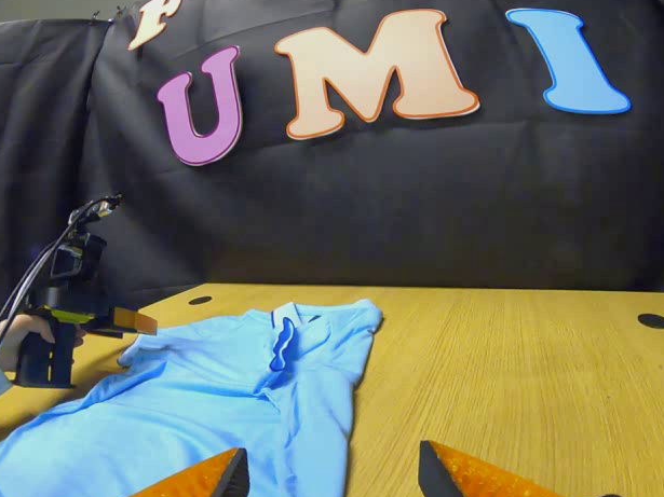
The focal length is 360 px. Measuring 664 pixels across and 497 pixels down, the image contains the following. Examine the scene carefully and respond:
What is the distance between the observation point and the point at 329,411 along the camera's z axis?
267 mm

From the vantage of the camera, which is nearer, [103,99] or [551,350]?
[551,350]

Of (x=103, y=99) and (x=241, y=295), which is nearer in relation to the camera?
(x=241, y=295)

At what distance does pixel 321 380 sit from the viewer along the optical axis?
317 mm

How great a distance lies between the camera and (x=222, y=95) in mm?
704

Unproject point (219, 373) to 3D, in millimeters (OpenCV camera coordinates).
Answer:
(-129, 158, 355)

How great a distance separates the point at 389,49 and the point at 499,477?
2.347ft

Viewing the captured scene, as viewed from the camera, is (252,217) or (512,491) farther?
(252,217)

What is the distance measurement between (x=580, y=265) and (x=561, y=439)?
0.432 m

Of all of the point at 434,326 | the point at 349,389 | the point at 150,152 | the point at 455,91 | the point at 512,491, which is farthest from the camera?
the point at 150,152

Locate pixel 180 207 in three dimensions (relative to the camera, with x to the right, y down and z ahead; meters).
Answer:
(-0.386, -0.132, 0.831)

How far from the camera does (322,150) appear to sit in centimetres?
65.6

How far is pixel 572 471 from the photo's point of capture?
5.76 inches

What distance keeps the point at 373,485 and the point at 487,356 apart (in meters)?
0.218

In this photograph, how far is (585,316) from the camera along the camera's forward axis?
1.262ft

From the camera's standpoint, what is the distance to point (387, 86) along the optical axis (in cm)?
57.7

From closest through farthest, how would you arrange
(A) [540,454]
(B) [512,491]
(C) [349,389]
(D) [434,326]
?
(B) [512,491]
(A) [540,454]
(C) [349,389]
(D) [434,326]

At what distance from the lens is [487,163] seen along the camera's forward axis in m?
0.537

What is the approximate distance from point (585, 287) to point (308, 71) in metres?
0.707

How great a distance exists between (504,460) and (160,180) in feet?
3.144

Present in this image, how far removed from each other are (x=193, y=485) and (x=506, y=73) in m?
0.701

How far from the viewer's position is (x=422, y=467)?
0.121 meters

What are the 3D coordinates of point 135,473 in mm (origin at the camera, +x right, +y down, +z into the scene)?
(-172, 208, 198)
